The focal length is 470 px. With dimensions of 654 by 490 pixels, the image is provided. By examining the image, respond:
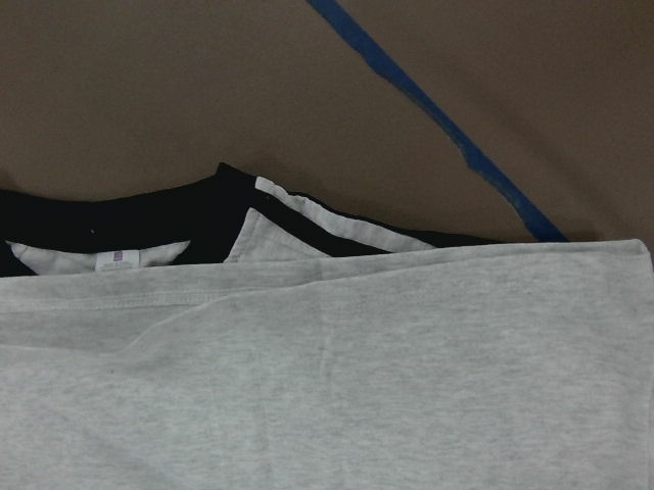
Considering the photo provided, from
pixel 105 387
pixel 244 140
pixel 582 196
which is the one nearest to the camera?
pixel 582 196

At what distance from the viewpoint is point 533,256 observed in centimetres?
22.6

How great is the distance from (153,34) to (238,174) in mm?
86

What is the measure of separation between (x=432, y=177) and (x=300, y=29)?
9.9cm

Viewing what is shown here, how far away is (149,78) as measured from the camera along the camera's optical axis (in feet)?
0.820

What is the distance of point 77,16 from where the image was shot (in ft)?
0.829

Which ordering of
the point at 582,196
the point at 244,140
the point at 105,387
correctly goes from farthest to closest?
the point at 105,387, the point at 244,140, the point at 582,196

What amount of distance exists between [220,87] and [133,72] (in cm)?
4.9

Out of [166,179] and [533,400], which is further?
[166,179]

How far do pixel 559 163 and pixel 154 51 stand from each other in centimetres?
21.1

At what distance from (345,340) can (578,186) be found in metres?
0.135

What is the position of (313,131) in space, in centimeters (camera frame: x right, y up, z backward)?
(-0.8, 5.7, -23.9)

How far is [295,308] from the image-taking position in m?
0.245

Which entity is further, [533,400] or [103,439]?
[103,439]

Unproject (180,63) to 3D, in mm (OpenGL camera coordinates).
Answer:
(-77, 94, -246)

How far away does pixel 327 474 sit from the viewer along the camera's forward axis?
0.252 meters

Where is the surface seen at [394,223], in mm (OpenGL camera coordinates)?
(33, 10, -237)

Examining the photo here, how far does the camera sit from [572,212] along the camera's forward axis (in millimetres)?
223

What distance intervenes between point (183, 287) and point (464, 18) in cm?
19.6

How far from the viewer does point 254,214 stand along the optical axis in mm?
246

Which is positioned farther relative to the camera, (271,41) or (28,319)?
(28,319)

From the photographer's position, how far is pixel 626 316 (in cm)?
22.3

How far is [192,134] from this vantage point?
0.817ft
